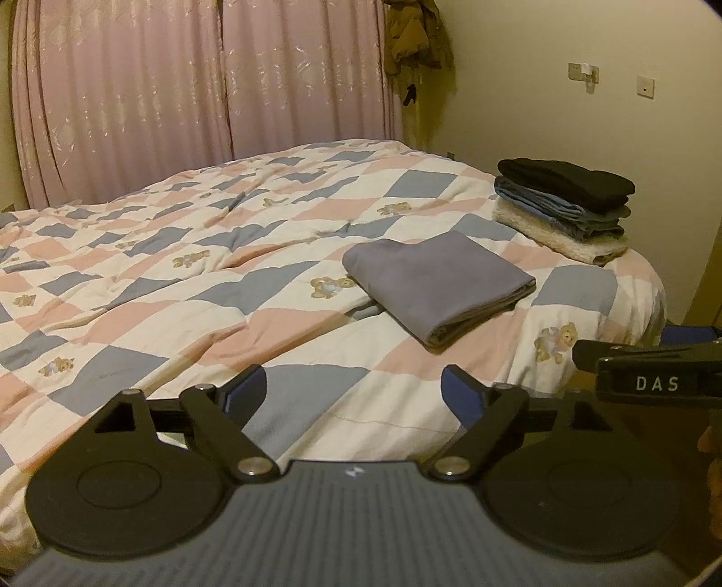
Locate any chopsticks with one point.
No chopsticks in this image
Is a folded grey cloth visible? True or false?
True
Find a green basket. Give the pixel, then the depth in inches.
Green basket not found
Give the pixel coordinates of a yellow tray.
No yellow tray visible
